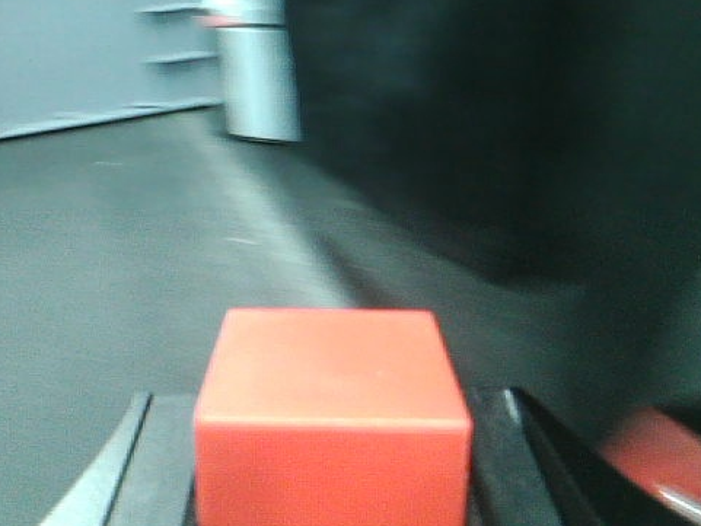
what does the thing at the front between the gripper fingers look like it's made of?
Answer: smooth plastic, by the look of it
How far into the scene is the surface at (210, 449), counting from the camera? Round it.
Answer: 3 inches
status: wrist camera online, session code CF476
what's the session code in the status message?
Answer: the session code is CF476.
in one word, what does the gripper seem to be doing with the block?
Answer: holding
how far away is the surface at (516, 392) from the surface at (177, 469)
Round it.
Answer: 2 inches
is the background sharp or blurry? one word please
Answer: blurry
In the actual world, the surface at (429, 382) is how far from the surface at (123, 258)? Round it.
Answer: 24 inches
